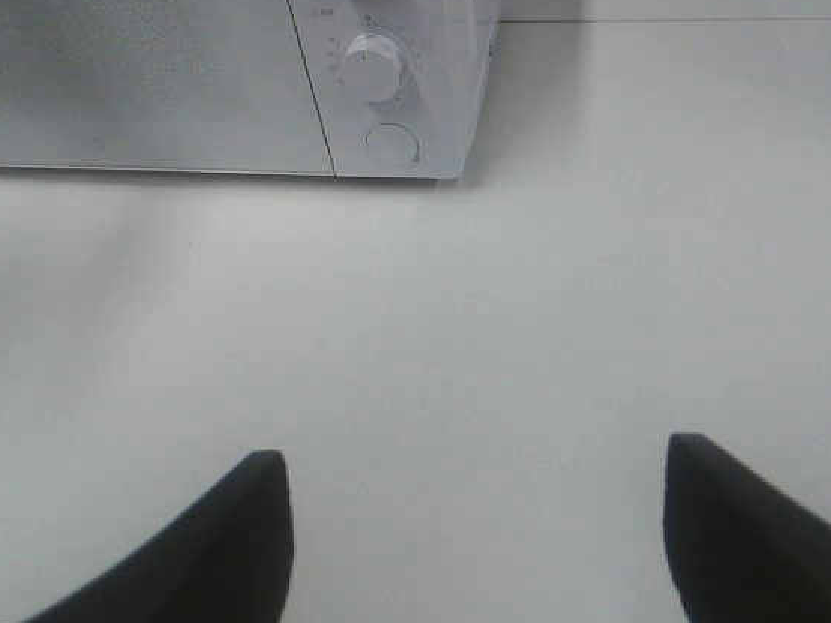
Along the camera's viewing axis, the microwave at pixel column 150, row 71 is 48.1 cm out.
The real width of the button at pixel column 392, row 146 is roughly 3.4 cm.
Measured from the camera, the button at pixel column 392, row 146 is 50.1 cm away.
